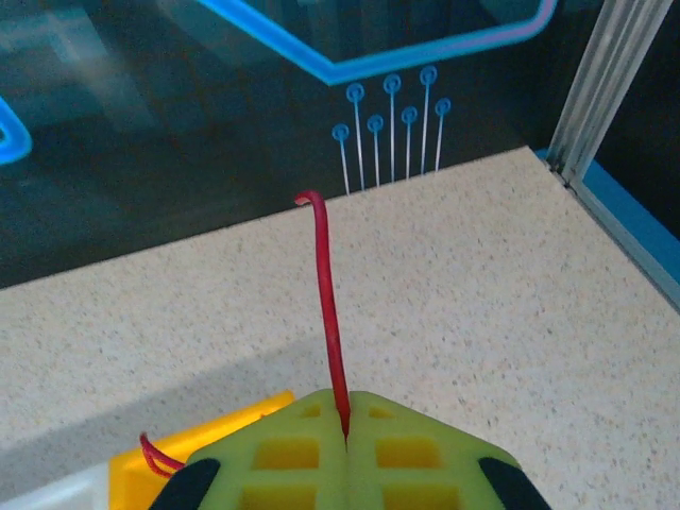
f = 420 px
1. Please compute the straight-line distance between the spot at (624,431) and the yellow bin at (139,472).
Estimated: 34.3 centimetres.
2. Tell me which of the spot at (513,214) and the yellow bin at (139,472) is more distant from the lens.
That would be the spot at (513,214).
3. How far does the spot at (403,356) lie from the point of view of this shot?
It's about 36.2 centimetres away.
4. In this picture, how far from the camera is the spot at (624,431)?
Close to 31.0 centimetres.
5. please estimate depth for the spot at (595,266)
39.8 centimetres, roughly.
6. Give me the range from the camera to the spot at (45,175).
I'd estimate 36.6 centimetres.
